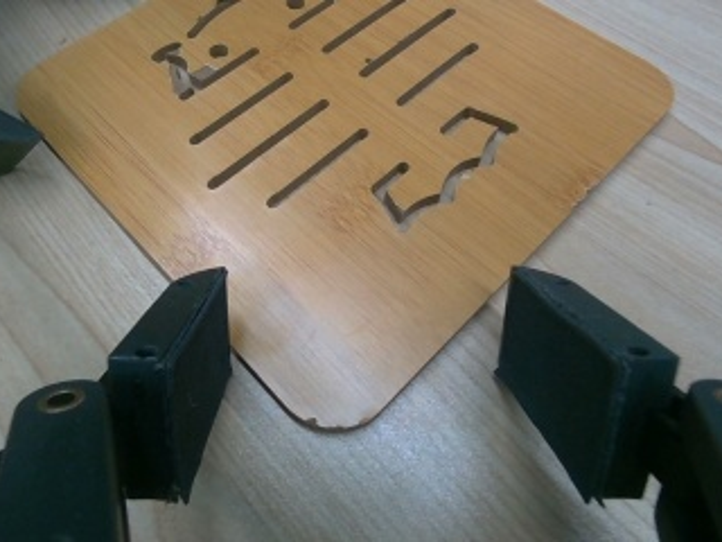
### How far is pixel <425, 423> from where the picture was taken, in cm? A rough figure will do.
10 cm

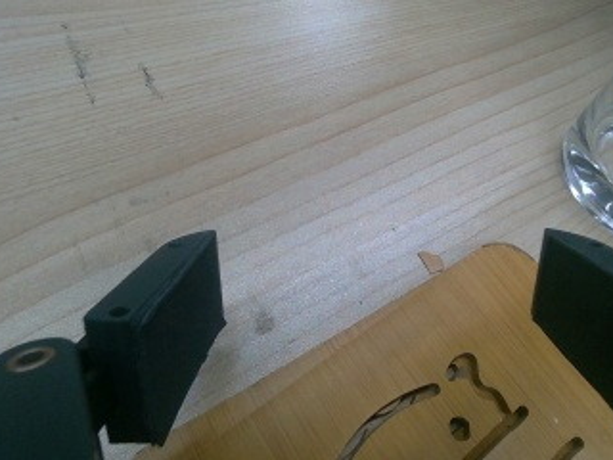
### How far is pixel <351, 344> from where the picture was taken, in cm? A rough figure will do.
12 cm

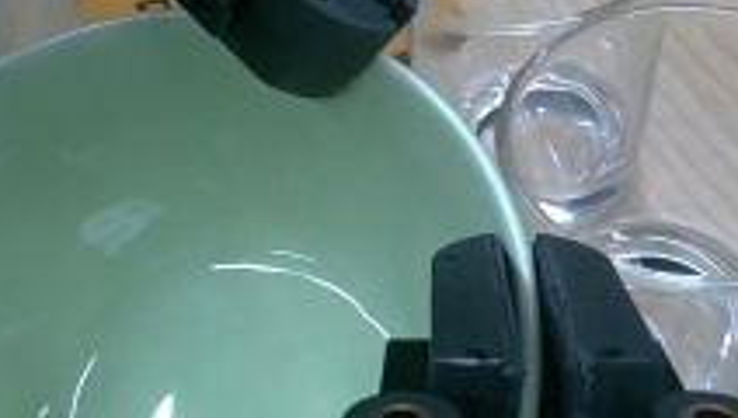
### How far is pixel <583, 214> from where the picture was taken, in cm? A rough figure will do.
22 cm

